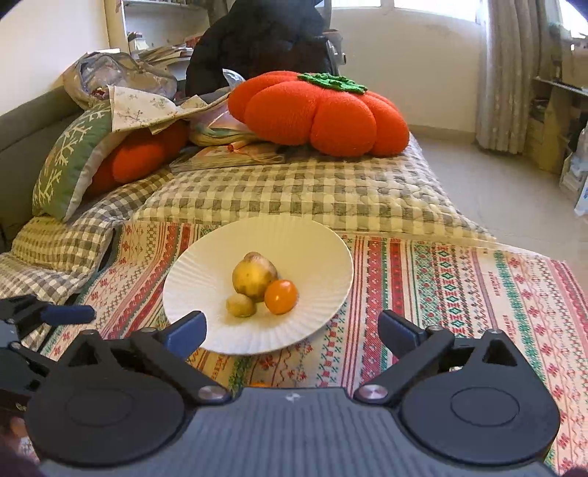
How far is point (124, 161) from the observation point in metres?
0.52

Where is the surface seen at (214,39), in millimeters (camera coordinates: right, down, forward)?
(-339, -928, 905)

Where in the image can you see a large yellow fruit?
[253,277]

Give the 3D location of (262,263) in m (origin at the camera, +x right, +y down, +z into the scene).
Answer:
(-0.031, 0.016, 0.298)

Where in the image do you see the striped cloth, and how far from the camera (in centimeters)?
[459, 293], 28.6 centimeters

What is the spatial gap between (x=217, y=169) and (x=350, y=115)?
0.27 m

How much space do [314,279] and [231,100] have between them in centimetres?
40.8

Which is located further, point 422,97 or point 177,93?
point 422,97

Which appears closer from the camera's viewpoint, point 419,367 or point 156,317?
point 419,367

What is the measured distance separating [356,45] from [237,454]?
2.30 metres

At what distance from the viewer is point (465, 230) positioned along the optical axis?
1.093 feet

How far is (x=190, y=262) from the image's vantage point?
1.096 feet

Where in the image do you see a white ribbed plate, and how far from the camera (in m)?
[301,242], 0.347 m

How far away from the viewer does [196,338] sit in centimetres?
11.3

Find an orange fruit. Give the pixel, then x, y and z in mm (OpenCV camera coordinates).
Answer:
(280, 297), at (-11, 48, 271)

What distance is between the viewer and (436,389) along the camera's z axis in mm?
52

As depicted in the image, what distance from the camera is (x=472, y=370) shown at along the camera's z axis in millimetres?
56

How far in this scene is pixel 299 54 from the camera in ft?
2.75

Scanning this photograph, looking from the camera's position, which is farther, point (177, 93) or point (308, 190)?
point (177, 93)

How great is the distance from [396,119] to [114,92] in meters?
0.63

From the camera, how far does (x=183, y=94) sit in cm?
93.6
